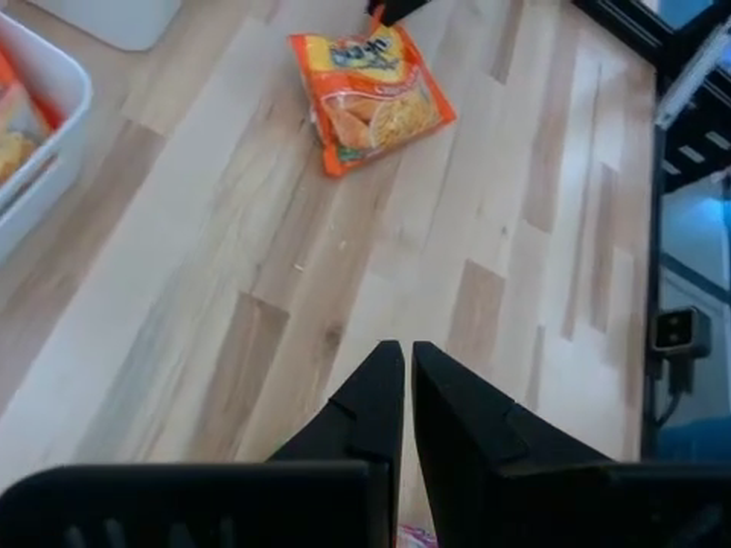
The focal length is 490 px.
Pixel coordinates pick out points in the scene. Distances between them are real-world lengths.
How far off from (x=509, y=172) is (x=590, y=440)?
10.72 inches

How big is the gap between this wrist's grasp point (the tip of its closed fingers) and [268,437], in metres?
0.247

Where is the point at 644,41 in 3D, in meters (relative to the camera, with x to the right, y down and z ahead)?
(0.397, -0.331, 0.702)

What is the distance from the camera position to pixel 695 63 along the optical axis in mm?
663

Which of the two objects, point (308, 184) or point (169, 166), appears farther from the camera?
point (308, 184)

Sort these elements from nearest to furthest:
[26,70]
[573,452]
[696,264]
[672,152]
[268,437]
[573,452] < [26,70] < [268,437] < [672,152] < [696,264]

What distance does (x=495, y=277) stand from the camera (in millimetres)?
461

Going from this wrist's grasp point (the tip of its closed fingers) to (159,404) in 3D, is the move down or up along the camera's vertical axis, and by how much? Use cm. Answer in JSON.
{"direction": "down", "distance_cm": 6.1}

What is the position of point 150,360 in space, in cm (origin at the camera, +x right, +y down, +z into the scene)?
(-13.7, 5.4, 30.9)

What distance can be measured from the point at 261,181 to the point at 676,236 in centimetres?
248.4

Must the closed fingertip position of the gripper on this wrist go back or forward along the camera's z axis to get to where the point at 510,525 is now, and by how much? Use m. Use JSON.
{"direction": "back", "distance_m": 0.056}

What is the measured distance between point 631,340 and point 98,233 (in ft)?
1.661

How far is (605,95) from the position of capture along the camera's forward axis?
2.102 ft

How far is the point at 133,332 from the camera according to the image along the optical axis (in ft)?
1.016

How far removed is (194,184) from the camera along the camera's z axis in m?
0.358

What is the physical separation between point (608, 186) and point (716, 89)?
0.360 meters

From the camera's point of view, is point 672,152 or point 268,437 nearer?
point 268,437

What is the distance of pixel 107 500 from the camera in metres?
0.035

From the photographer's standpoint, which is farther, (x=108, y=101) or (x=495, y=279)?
(x=495, y=279)

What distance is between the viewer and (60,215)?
0.311 metres

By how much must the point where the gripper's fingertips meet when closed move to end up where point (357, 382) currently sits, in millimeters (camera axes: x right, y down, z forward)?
(-11, -2, -26)

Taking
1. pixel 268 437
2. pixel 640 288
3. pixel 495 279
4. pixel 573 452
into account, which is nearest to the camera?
pixel 573 452

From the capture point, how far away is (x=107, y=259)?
316 mm

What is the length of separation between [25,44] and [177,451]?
0.245 m

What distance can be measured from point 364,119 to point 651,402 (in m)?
0.402

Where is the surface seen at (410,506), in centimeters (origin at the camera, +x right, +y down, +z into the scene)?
(3.2, 16.9, 35.6)

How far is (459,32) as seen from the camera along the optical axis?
54.6 cm
